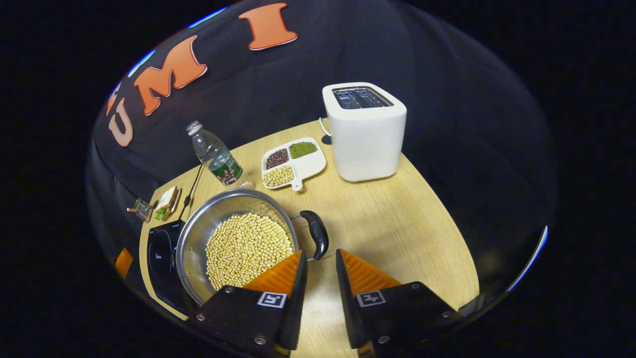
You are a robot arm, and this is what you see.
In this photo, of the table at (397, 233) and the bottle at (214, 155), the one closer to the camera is the table.
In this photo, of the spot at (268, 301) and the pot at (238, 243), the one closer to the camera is the spot at (268, 301).
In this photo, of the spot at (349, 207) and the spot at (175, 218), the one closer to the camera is the spot at (349, 207).
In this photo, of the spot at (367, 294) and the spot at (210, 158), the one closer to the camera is the spot at (367, 294).
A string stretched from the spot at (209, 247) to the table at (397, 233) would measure 31.1 centimeters.
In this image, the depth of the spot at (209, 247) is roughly 24.0 centimeters.
